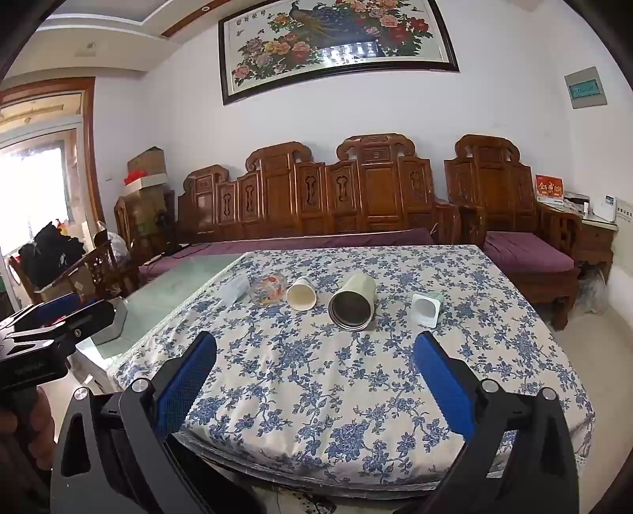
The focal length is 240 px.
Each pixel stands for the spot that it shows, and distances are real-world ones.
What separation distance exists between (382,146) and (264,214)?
963 millimetres

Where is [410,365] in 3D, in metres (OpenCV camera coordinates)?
(0.163, 0.169, 0.370)

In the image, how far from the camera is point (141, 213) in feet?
5.55

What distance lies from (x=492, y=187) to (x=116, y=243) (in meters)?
2.83

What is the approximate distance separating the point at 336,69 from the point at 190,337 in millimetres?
1794

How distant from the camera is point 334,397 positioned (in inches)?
13.25

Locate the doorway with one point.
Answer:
(36, 190)

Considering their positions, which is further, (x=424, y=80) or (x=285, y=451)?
(x=424, y=80)

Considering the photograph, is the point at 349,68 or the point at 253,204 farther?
the point at 253,204

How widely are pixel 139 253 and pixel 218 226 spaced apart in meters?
0.72

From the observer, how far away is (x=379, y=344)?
1.425 ft

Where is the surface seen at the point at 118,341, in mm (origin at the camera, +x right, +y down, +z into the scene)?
(-572, 218, 512)

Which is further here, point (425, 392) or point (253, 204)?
point (253, 204)

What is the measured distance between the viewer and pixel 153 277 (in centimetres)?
145.5

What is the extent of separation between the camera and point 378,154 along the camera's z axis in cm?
143.8

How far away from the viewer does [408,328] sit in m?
0.46

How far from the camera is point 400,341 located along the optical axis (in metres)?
0.43

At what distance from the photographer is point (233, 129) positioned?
1.67 meters
